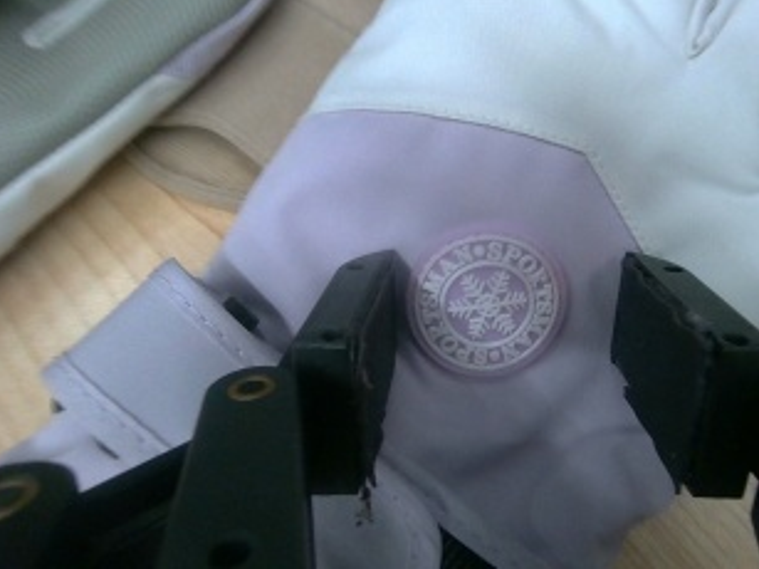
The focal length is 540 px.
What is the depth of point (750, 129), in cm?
11.3
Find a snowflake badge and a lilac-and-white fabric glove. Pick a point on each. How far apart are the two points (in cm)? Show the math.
Snowflake badge: pixel (488, 303), depth ≈ 9.2 cm
Lilac-and-white fabric glove: pixel (550, 223), depth ≈ 9.4 cm
Gap in the image plane ≈ 1.7 cm
Depth gap = 9.4 - 9.2 = 0.2 cm
Total distance = √(gap in the image plane² + depth gap²) = √(1.7² + 0.2²) = 1.7 cm
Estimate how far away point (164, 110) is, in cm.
12.9
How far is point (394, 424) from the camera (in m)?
0.090
